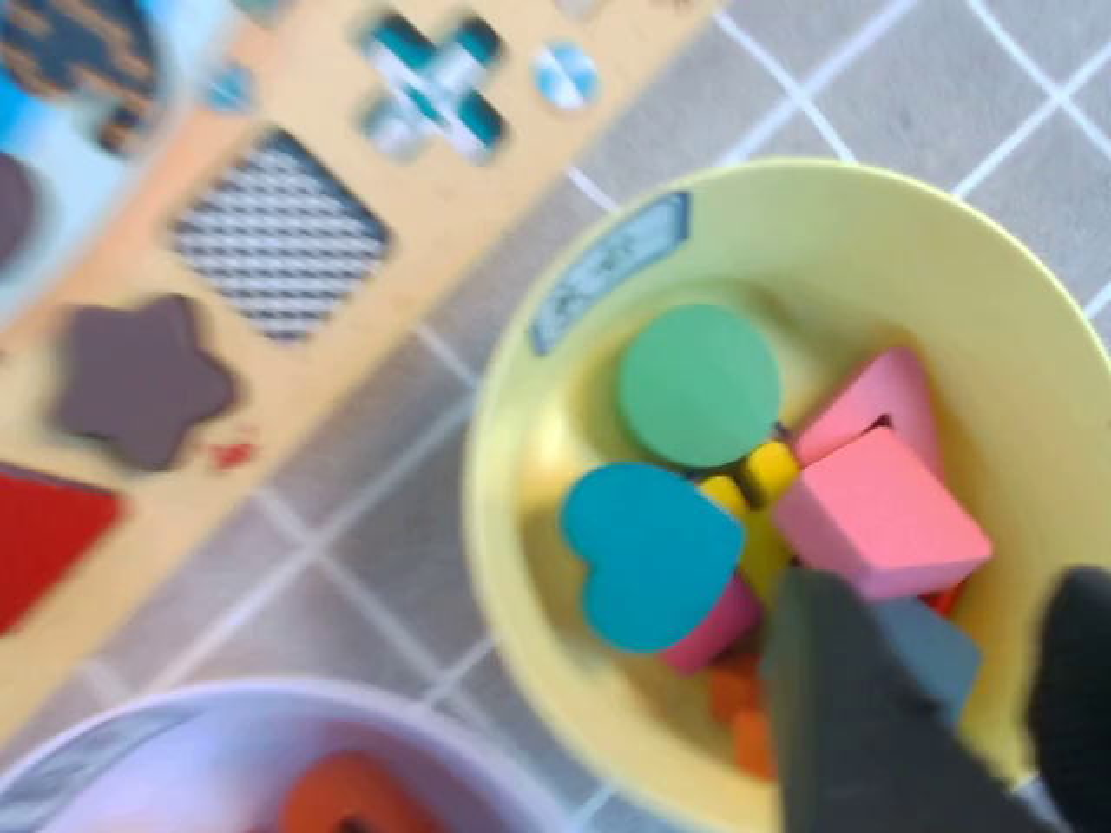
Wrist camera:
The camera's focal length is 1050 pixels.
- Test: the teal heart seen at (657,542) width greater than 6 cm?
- no
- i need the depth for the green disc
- approx. 20.3 cm
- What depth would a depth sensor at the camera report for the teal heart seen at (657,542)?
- approx. 19.2 cm
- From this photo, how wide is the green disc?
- approx. 3.1 cm
